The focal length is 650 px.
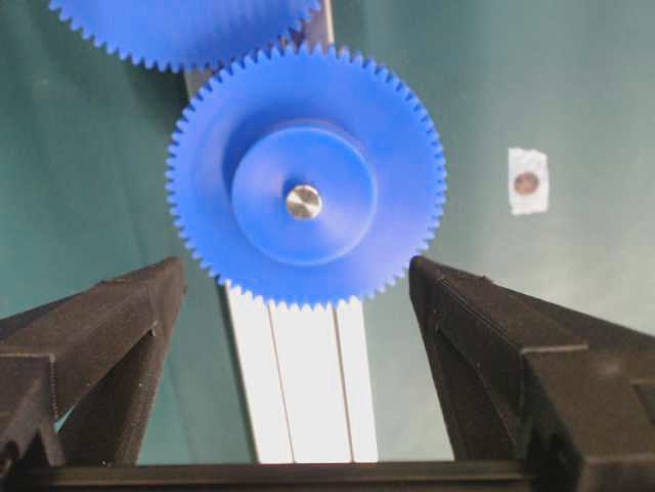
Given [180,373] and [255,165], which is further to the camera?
[180,373]

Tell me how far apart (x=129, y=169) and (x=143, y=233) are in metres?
0.033

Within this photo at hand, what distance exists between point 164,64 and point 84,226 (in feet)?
0.379

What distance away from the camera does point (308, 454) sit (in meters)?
0.368

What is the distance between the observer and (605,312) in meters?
0.337

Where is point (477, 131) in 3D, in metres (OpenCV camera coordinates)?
(0.075, -0.051, 0.300)

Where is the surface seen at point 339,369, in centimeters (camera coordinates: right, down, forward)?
(1.2, 6.8, 34.7)

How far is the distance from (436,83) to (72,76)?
0.165 metres

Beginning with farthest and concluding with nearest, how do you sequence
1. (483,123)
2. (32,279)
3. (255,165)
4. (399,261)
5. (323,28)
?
(32,279)
(483,123)
(323,28)
(399,261)
(255,165)

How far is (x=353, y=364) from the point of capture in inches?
13.61

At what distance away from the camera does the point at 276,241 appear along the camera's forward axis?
0.574ft

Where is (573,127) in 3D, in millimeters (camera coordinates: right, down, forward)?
(118, -52, 299)

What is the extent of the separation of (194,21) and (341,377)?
19.8 cm

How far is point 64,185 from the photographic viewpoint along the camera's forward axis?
0.317 meters

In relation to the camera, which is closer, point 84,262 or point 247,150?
point 247,150

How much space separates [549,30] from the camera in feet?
0.925

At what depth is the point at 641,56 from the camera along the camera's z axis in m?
0.285

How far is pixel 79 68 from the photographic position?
29.4 centimetres

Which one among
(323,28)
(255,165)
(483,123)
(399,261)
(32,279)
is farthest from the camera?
(32,279)

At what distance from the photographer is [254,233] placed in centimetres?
17.5

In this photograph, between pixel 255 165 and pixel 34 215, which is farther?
pixel 34 215

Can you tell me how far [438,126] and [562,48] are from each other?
0.205 feet

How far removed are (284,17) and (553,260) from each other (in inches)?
7.21
